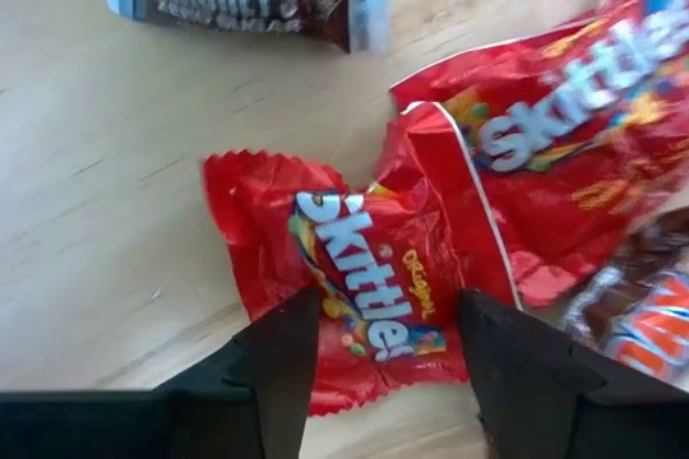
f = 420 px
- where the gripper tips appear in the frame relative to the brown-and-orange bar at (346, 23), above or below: below
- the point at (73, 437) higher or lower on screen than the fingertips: lower
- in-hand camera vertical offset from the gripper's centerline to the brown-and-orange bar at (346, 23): up 6.9 cm
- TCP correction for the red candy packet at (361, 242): left 0.8 cm, up 2.0 cm
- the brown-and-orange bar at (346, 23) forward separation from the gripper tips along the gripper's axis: 1.7 cm
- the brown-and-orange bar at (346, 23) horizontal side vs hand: left
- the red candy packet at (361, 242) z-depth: 9.8 cm
